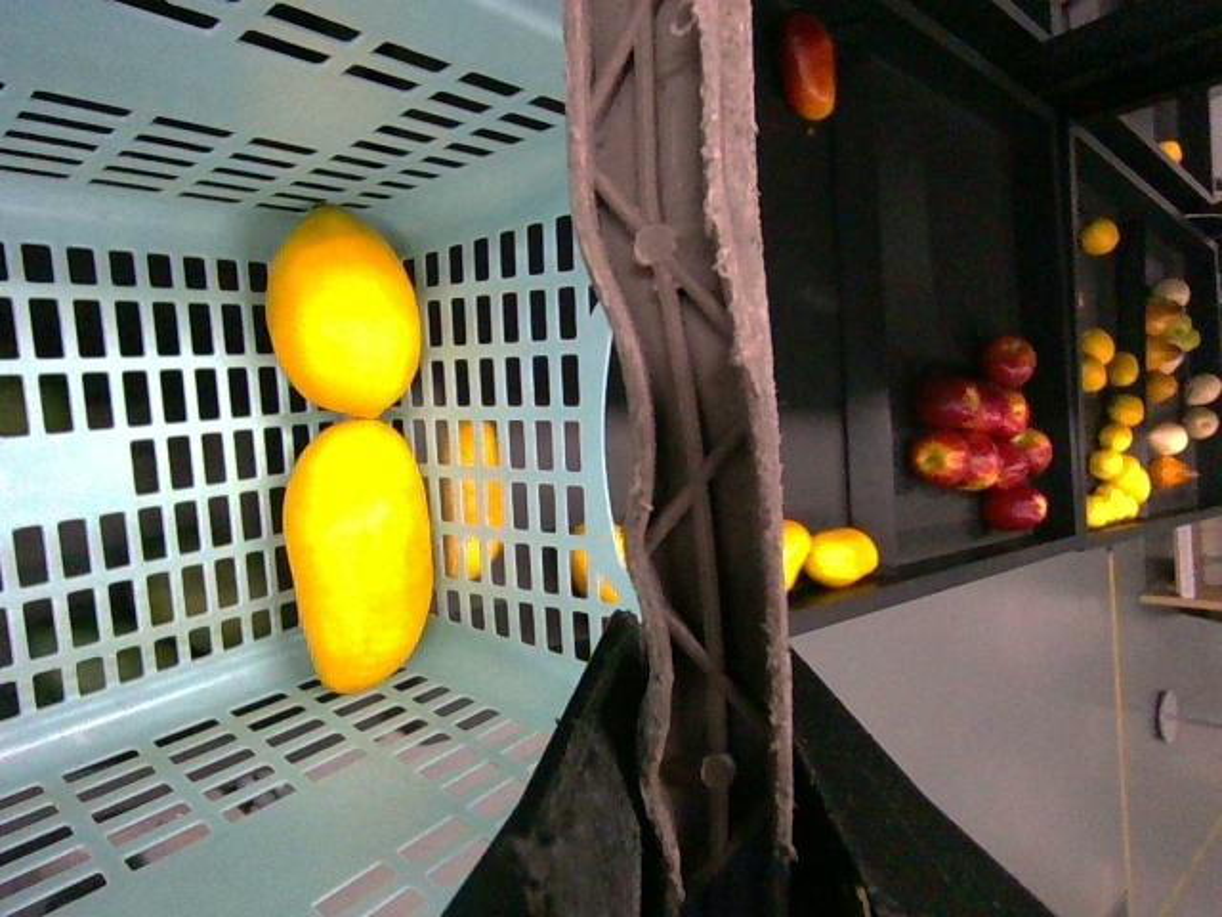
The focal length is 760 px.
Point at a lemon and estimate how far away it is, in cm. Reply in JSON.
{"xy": [340, 312], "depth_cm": 28.4}
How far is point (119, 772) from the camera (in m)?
0.264
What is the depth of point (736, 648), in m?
0.071
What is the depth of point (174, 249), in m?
0.289
